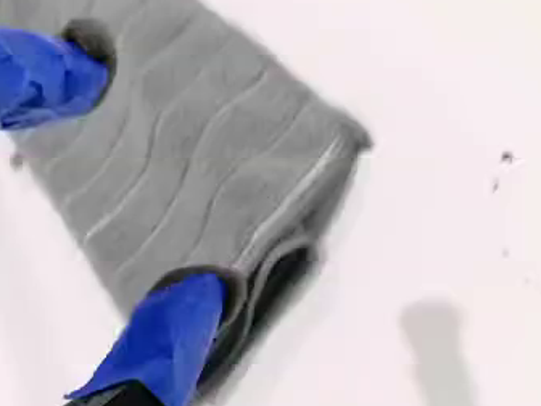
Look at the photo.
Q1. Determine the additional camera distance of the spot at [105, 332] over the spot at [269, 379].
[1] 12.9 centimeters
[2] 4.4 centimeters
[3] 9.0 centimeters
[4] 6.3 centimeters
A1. [4] 6.3 centimeters

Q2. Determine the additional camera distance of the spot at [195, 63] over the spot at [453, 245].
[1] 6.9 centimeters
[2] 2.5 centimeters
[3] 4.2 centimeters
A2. [1] 6.9 centimeters

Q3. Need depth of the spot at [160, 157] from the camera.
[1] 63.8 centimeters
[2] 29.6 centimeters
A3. [2] 29.6 centimeters

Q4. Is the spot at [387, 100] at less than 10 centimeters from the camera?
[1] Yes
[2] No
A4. [2] No

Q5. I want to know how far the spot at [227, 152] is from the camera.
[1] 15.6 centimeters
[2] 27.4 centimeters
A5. [2] 27.4 centimeters

